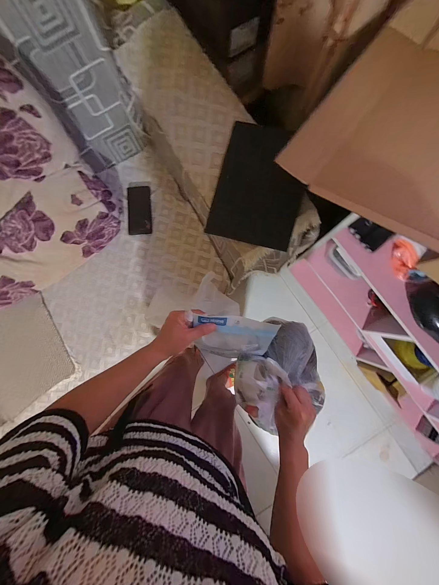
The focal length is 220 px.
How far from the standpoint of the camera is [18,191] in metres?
0.644

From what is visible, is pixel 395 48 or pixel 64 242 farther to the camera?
pixel 64 242

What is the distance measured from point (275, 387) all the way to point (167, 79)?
2.917ft

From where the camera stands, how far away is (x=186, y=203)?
0.821 meters

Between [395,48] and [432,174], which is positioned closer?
[432,174]

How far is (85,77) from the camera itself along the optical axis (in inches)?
25.47

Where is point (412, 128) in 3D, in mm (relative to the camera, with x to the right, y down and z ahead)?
(382, -326, 431)

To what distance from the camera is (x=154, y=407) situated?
1.537 feet

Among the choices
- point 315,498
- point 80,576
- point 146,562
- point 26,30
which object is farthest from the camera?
point 315,498

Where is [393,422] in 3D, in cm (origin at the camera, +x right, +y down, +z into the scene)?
(83.9, 62.5, 104.8)

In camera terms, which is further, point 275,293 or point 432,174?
point 275,293

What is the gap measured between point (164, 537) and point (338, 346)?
1.136 m

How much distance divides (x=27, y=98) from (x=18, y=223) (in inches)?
13.12

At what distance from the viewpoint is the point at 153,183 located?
829mm

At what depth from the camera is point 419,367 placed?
0.803 m

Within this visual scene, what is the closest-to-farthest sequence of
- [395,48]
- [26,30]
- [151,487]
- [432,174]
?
[151,487], [432,174], [395,48], [26,30]

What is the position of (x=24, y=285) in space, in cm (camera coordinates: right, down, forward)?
(-67.6, -2.3, 75.6)

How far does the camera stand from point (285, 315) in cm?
117.6

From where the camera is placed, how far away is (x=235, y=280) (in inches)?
29.24

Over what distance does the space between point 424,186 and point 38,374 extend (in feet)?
4.043

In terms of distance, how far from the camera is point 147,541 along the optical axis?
18.1 centimetres

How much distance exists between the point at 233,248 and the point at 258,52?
2.047 feet

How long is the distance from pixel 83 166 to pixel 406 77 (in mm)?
868
